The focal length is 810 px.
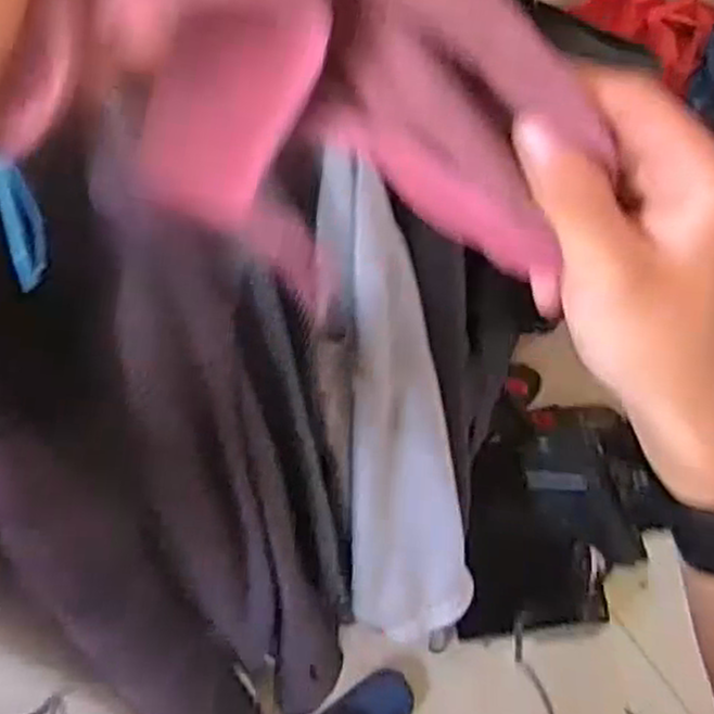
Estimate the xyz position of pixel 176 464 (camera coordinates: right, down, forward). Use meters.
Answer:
(-0.094, 0.050, 0.433)

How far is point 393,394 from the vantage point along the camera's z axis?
518 mm

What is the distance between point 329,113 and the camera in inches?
9.84

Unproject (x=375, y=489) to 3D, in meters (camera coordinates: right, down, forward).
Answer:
(0.012, 0.088, 0.613)

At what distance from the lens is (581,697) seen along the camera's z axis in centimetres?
131.3

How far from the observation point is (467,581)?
2.856 feet

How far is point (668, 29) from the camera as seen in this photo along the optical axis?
1355mm

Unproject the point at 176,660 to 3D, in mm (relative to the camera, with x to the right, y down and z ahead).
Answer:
(-120, 189, 571)

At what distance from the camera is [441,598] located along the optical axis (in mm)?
846

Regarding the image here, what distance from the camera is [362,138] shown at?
252 mm

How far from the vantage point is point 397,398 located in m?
0.53

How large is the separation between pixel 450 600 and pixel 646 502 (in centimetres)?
54.1

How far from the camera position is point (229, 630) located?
586 millimetres
